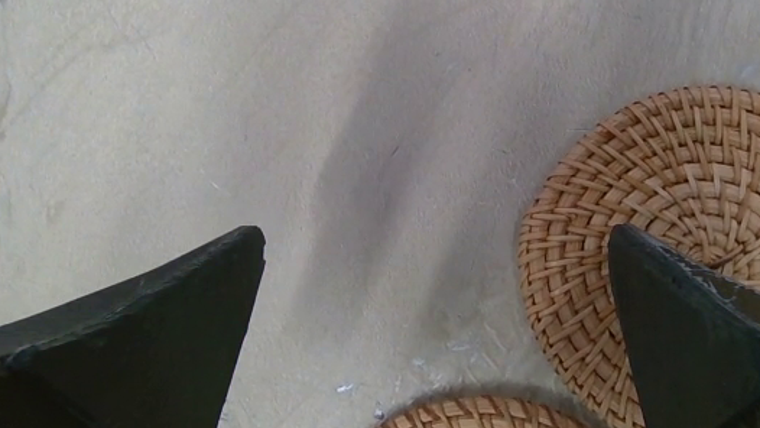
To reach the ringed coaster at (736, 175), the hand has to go right.
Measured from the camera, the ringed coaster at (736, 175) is 0.149 m away.
